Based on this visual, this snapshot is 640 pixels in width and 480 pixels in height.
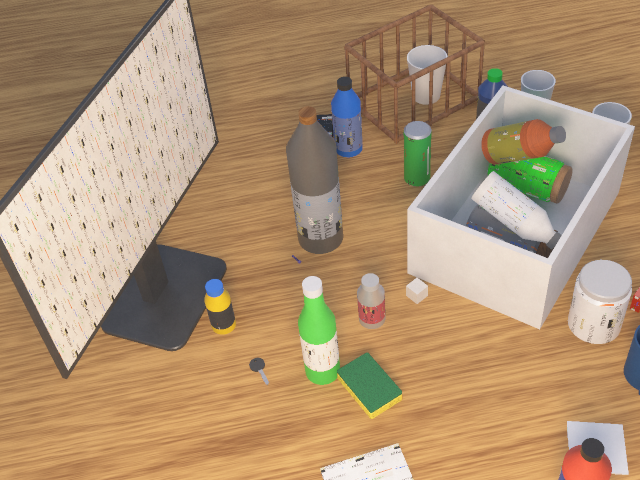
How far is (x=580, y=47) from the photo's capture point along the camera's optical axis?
2.055 m

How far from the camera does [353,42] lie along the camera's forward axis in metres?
1.871

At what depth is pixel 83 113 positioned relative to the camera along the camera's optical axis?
1254mm

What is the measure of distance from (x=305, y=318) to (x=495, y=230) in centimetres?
41.8

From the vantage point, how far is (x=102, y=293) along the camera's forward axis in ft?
4.628

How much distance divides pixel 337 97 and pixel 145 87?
0.481 meters

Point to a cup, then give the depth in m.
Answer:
[421, 61], 1.951 m

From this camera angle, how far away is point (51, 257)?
1254mm

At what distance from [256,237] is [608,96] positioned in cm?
83.8

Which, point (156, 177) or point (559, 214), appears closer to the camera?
point (156, 177)

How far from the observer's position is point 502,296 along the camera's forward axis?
1527 mm

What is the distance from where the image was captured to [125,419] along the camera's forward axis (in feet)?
4.825

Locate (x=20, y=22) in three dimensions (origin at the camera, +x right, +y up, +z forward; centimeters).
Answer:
(-77.7, 56.4, 230.0)

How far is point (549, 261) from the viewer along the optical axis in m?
1.412

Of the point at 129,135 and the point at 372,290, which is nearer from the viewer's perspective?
the point at 129,135

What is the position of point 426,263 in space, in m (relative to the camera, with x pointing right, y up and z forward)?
(0.190, -0.042, 1.585)

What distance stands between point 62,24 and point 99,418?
120.7 centimetres

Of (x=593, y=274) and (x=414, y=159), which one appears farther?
(x=414, y=159)
